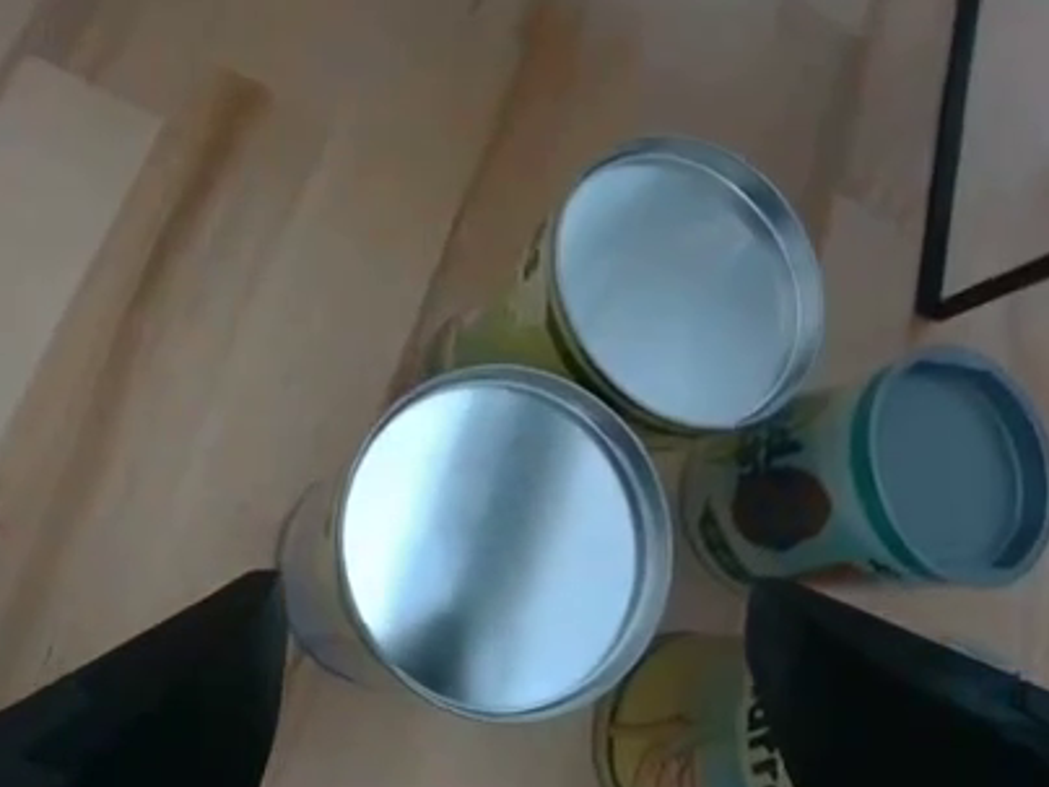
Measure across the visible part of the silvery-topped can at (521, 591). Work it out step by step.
Real size ≈ 6.6 cm
Edge pixels: (364, 439), (614, 681)
Size in pixels = √((614 − 364)² + (681 − 439)²) = 348 px
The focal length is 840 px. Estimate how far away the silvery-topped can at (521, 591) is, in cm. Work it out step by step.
Distance = focal length × real size ÷ size in pixels = 840 × 6.6 ÷ 348 = 15.9 cm
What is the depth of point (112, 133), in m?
0.25
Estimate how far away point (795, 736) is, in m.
0.10
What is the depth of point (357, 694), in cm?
24.1
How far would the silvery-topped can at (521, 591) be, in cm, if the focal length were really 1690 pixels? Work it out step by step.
Distance = focal length × real size ÷ size in pixels = 1690 × 6.6 ÷ 348 = 32.1 cm
